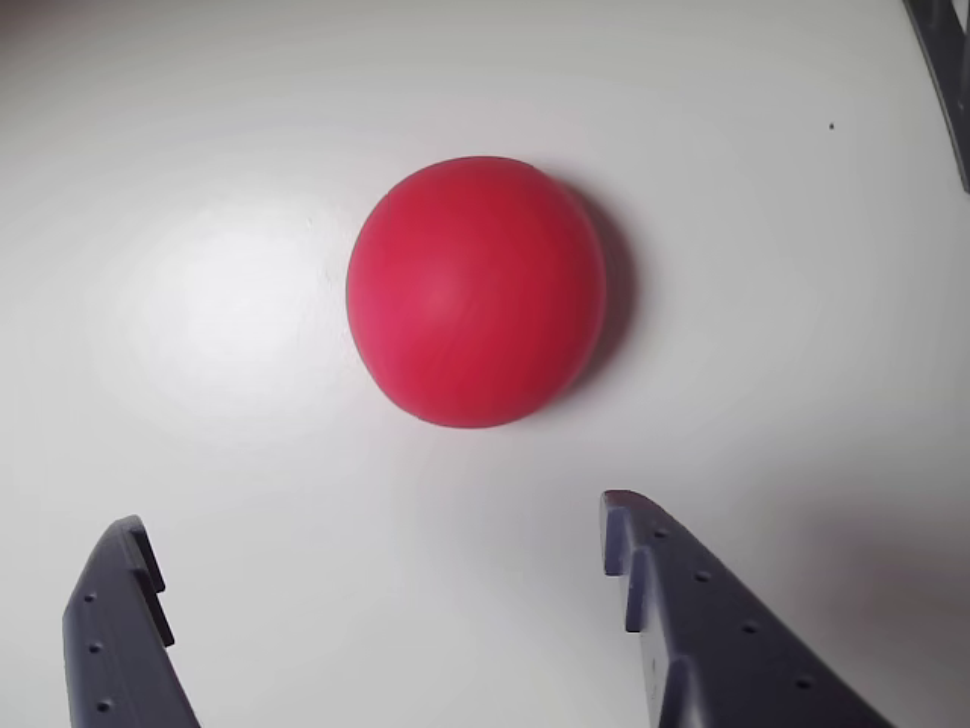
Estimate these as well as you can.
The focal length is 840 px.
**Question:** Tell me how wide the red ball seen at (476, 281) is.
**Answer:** Approximately 5.5 cm.

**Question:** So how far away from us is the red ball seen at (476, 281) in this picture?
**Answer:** 16.1 cm, roughly.

